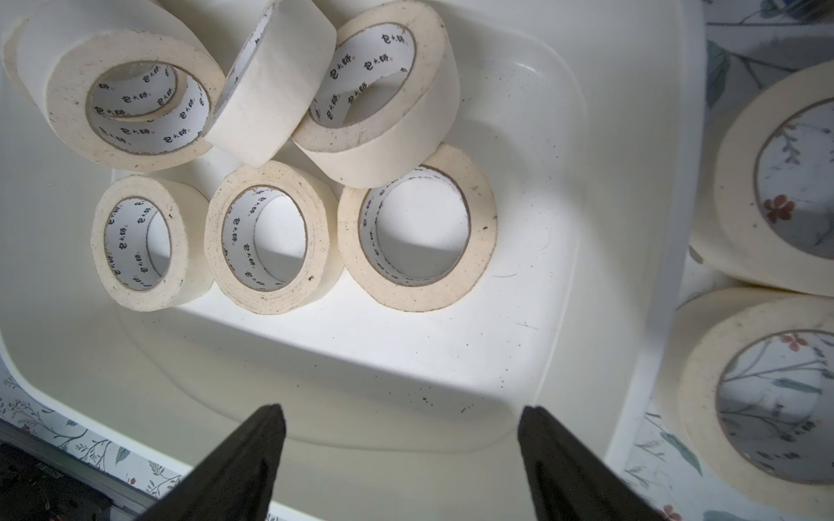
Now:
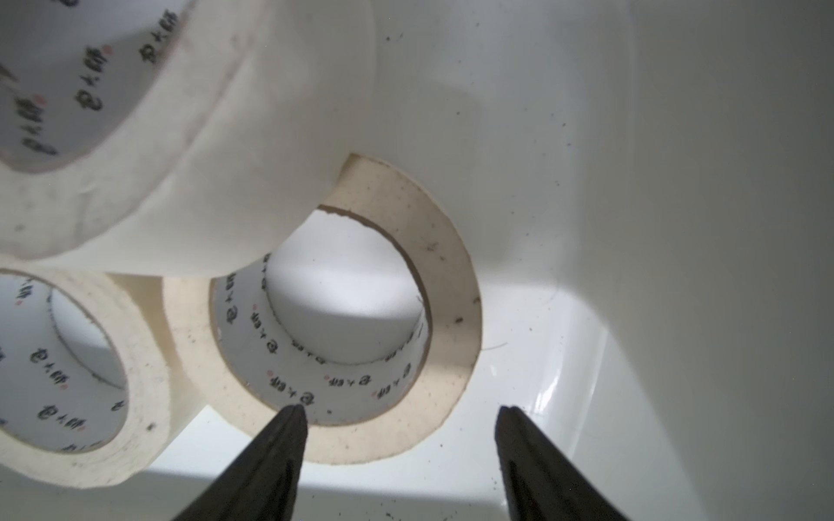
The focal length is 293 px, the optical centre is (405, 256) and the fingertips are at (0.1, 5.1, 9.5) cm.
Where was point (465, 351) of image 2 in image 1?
[486, 247]
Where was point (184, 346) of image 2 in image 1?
[342, 231]
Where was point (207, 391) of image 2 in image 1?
[346, 259]
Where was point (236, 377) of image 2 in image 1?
[363, 252]
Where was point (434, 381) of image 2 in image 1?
[468, 262]
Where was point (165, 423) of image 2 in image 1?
[318, 276]
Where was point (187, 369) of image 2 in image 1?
[339, 245]
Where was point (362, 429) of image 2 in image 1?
[425, 289]
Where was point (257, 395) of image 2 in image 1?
[372, 264]
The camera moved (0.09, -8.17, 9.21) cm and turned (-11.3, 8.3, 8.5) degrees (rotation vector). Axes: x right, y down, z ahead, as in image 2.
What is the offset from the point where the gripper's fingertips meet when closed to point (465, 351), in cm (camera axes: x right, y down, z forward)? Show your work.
Match in image 1: (486, 247)
Lens distortion: small
Without the rotation = (486, 247) rotated by (11.3, -8.3, -8.5) degrees = (437, 180)
Parallax in y = 180 - 351 = -171 px
Pixels from centre = 180 - 256 = -76 px
Depth = (focal length * move down - pixels from centre * move ahead) / parallax = (293 * (-8.17) - (-76) * 9.21) / (-171) = (-2393.81 - (-699.96)) / (-171) = -1693.85 / (-171) = 9.9 cm
Right of the camera ≈ 2.0 cm
Down from the camera ≈ 3.0 cm
From the fingertips = (right, down, depth) - fingertips = (2.0, 3.0, 9.9) - (0.1, 5.1, 9.5) = (1.9, -2.1, 0.4) cm
Would closing now pinch that exact spot? maybe
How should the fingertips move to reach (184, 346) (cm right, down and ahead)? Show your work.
Match in image 1: (342, 231)
Lens distortion: small
Without the rotation = (342, 231) rotated by (11.3, -8.3, -8.5) degrees = (285, 182)
Parallax in y = 182 - 346 = -164 px
Pixels from centre = 182 - 256 = -74 px
Depth = (focal length * move down - pixels from centre * move ahead) / parallax = (293 * (-8.17) - (-74) * 9.21) / (-164) = (-2393.81 - (-681.54)) / (-164) = -1712.27 / (-164) = 10.4 cm
Right of the camera ≈ -7.8 cm
Down from the camera ≈ 3.0 cm
From the fingertips = (right, down, depth) - fingertips = (-7.8, 3.0, 10.4) - (0.1, 5.1, 9.5) = (-7.9, -2.1, 0.9) cm
Would closing now pinch that exact spot? no
